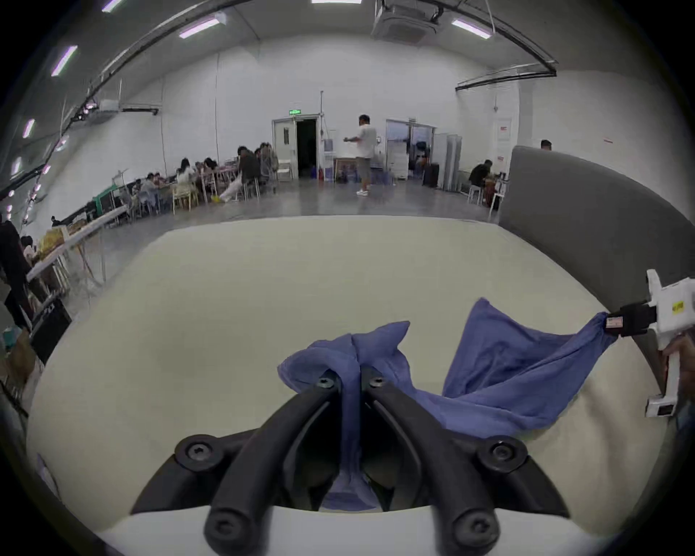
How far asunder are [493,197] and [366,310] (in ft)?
16.994

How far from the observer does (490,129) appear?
498.1cm

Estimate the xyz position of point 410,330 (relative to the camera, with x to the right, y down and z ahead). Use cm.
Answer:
(11.4, 9.5, 35.6)

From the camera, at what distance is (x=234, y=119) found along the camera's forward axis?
453.0 cm

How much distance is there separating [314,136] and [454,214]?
4.852 meters

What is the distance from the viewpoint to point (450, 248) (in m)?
0.668

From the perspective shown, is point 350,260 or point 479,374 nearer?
point 479,374

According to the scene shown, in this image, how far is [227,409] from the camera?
0.217m

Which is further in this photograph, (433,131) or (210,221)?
(433,131)

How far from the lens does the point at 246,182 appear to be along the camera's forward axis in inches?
146.29

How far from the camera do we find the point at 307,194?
418.1cm

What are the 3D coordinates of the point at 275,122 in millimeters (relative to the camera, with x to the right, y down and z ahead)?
(-2200, -4777, 4857)

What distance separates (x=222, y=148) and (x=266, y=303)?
7.358m

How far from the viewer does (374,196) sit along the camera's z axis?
162.45 inches

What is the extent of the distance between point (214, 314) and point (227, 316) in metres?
0.037

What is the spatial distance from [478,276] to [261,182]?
4947 millimetres

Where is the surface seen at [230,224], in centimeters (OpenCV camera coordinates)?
(-57.5, -26.4, 88.1)

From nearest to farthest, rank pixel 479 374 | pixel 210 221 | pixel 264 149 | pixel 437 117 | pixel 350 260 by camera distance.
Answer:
pixel 479 374 → pixel 350 260 → pixel 210 221 → pixel 264 149 → pixel 437 117

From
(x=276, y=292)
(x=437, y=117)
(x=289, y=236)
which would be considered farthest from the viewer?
(x=437, y=117)

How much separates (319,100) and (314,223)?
6346 mm

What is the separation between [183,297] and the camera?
0.415 metres

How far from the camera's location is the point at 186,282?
1.539 feet

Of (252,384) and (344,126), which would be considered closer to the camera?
(252,384)
